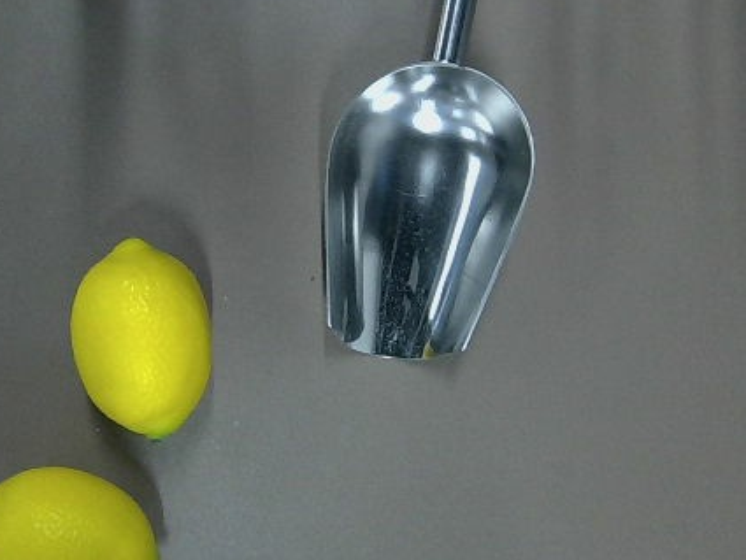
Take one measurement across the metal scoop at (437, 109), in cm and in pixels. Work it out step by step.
Real span ≈ 8.0 cm
Edge pixels: (368, 86), (530, 140)
Span in pixels = √((530 - 368)² + (140 - 86)²) = 171 px
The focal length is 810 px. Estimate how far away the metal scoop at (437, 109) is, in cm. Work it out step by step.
Distance = focal length × real span / span in pixels = 810 × 8.0 / 171 = 37.9 cm
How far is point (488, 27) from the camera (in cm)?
42.3
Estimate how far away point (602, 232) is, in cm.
42.3
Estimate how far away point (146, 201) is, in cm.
41.7
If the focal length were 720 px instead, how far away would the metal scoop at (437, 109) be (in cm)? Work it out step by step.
Distance = focal length × real span / span in pixels = 720 × 8.0 / 171 = 33.7 cm
